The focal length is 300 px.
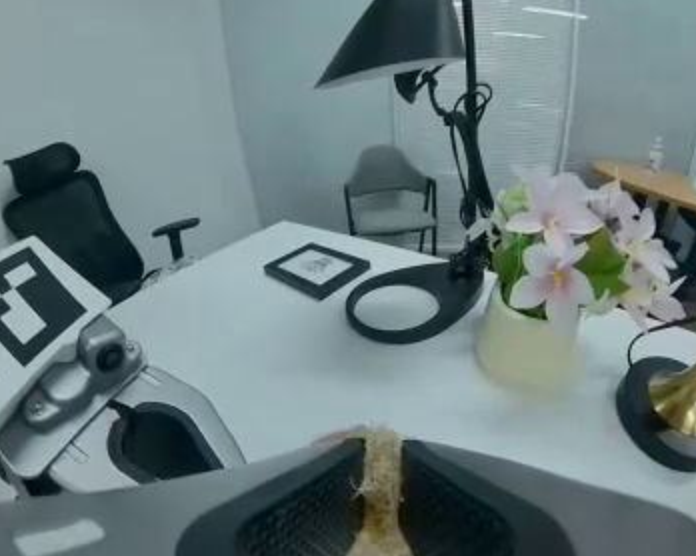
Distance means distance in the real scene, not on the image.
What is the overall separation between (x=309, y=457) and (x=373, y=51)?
0.283 metres

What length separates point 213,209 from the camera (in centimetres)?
196.8

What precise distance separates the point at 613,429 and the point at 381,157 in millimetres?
1744

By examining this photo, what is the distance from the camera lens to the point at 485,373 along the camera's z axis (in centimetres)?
28.3

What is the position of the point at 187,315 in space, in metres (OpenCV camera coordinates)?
(-0.254, 0.056, 0.453)

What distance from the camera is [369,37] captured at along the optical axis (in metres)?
0.226

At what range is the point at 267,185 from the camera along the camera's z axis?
7.287ft

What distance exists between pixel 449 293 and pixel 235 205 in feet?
6.808

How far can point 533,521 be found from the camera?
1.82 inches

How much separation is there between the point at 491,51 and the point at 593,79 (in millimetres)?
659

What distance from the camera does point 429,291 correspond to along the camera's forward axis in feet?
1.376

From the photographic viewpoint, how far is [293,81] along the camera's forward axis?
178.2cm

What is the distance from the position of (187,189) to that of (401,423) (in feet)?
6.443

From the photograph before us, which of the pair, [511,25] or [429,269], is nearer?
[429,269]

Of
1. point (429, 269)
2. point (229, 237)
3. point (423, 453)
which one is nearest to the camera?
point (423, 453)

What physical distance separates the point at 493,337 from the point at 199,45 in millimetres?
2301

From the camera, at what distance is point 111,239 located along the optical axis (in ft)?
3.954

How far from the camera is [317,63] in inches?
66.45

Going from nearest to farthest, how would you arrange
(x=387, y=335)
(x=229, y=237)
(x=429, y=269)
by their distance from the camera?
1. (x=387, y=335)
2. (x=429, y=269)
3. (x=229, y=237)

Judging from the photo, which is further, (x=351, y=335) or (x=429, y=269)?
(x=429, y=269)

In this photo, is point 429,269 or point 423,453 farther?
point 429,269

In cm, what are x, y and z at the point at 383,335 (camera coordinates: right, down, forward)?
(4.0, 6.6, 34.5)

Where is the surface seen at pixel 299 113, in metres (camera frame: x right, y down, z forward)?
(-0.341, -1.089, 1.888)
